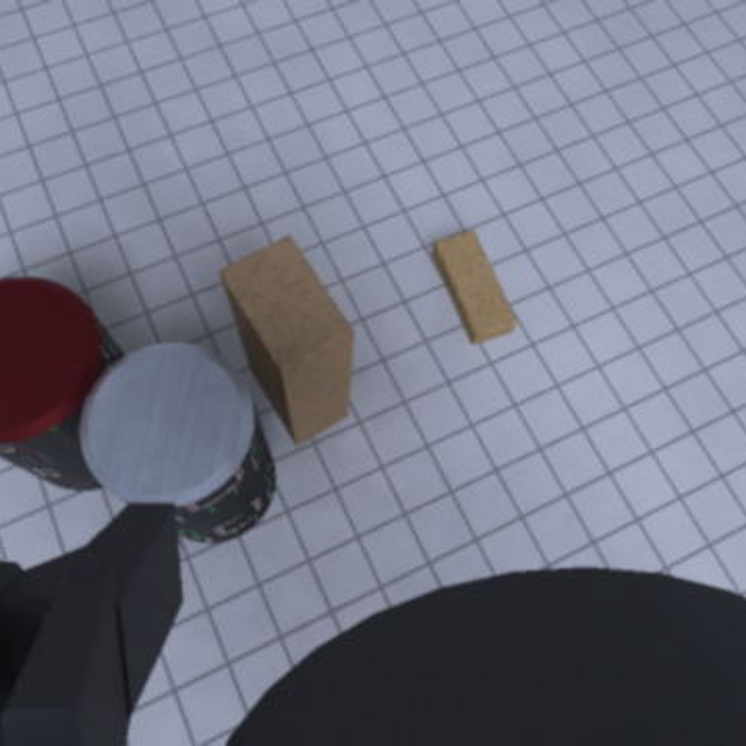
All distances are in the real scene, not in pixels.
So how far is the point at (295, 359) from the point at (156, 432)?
2.3 in
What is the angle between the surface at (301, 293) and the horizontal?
0 deg
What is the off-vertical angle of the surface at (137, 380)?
90 deg
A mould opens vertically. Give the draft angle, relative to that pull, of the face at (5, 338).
90 deg
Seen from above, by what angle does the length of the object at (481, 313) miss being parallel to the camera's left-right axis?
70 deg
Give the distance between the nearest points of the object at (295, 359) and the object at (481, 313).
3.3 in
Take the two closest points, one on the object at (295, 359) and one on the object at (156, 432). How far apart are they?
0.5 in
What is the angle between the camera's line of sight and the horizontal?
70 deg
